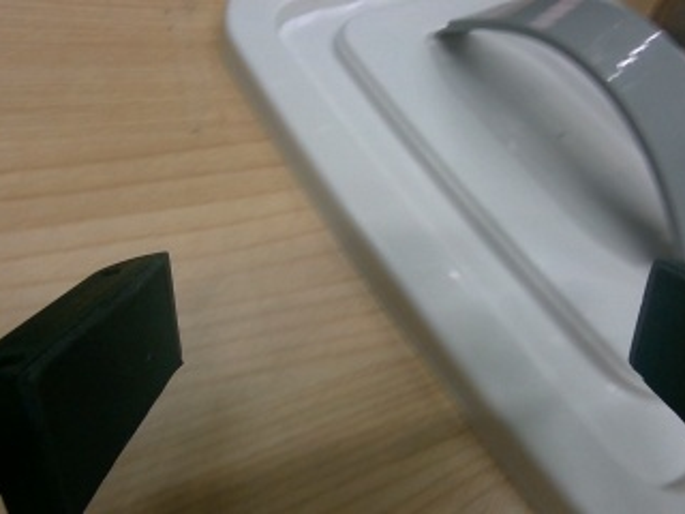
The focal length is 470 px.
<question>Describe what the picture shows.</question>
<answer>A pale grey or white plastic lid-like object with a curved grey handle lies on a light wood-grain surface, with dark gripper jaws at the left and right edges.</answer>
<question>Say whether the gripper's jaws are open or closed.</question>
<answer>Open</answer>
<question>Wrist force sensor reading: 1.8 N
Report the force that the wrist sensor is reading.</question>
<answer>1.8 N</answer>
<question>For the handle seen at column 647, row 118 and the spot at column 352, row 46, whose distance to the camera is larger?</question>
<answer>the spot at column 352, row 46</answer>
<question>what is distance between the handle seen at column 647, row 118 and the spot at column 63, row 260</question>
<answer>0.169 m</answer>
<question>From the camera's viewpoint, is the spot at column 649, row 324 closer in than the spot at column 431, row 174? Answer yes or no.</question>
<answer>yes</answer>
